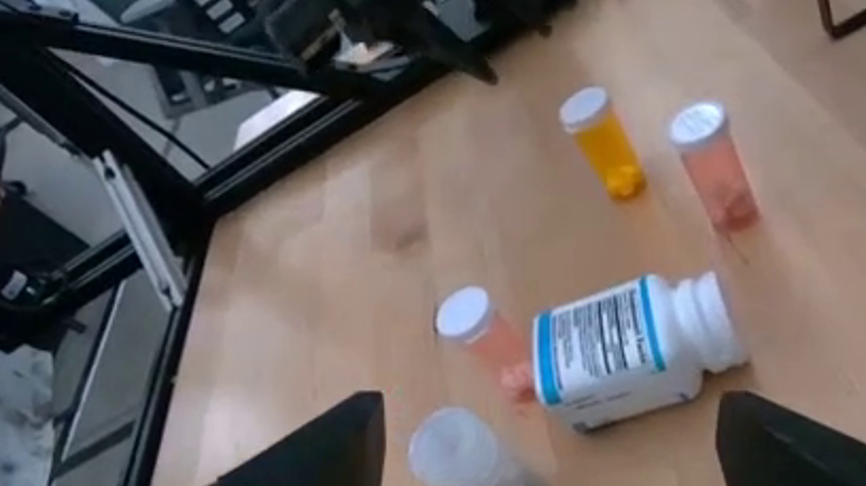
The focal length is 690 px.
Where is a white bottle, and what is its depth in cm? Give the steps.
Pixel: (629, 344)
Edges: (535, 385), (729, 315)
Span in pixels = sqrt((729 - 535)^2 + (385 - 315)^2) = 206 px
True span: about 8.2 cm
Distance from the camera = focal length * true span / span in pixels = 690 * 8.2 / 206 = 27.5 cm
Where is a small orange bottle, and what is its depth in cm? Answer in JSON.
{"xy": [586, 113], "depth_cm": 34.6}
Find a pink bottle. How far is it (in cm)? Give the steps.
Pixel: (701, 132)
Edges: (692, 179), (737, 156)
Span in pixels = sqrt((737 - 692)^2 + (179 - 156)^2) = 51 px
True span: about 2.2 cm
Distance from the camera = focal length * true span / span in pixels = 690 * 2.2 / 51 = 29.8 cm
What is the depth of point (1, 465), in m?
2.31
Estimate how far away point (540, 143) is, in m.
0.47
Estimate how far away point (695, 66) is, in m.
0.43
